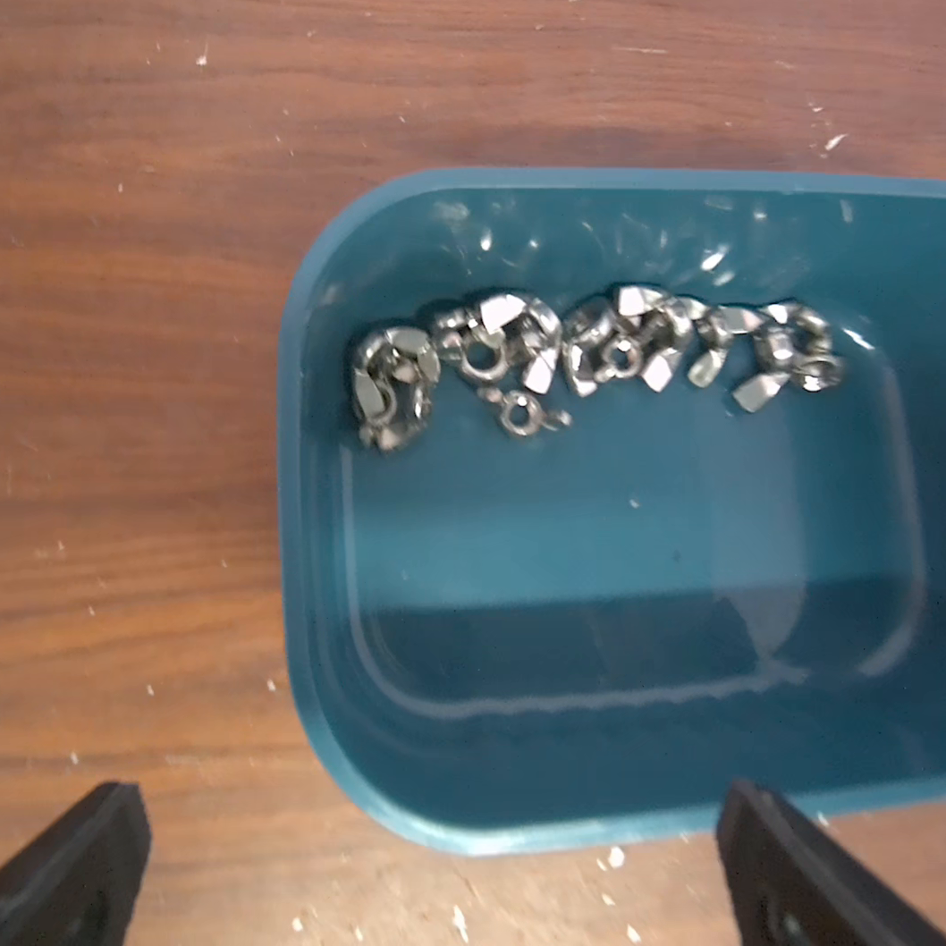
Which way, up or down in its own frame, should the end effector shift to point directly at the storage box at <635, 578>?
down
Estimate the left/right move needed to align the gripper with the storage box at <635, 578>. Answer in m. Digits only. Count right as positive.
0.076
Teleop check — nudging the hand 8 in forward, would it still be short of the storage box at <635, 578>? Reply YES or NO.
NO.
